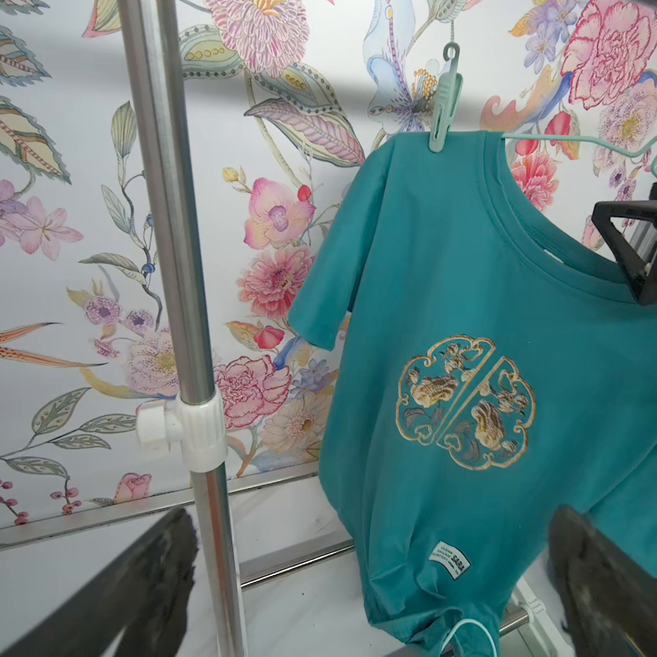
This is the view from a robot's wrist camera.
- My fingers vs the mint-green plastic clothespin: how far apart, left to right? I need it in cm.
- Around 6.6 centimetres to the right.
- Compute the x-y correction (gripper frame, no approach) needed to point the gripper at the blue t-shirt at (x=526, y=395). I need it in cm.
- Aligning the claw with the blue t-shirt at (x=526, y=395) in the tool frame takes 14.9 centimetres to the right and 13.5 centimetres down.
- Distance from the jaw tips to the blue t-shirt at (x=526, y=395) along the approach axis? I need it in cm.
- 22.6 centimetres or so.
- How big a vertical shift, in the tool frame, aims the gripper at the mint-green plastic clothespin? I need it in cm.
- Go 9.6 centimetres up.
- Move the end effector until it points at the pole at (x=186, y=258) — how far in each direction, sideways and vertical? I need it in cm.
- Adjust 8.9 centimetres to the left and 3.3 centimetres up.
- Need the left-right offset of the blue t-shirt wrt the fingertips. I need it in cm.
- Just about 14.9 centimetres to the right.
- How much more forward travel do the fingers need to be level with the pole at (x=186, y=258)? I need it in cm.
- Close to 10.8 centimetres.
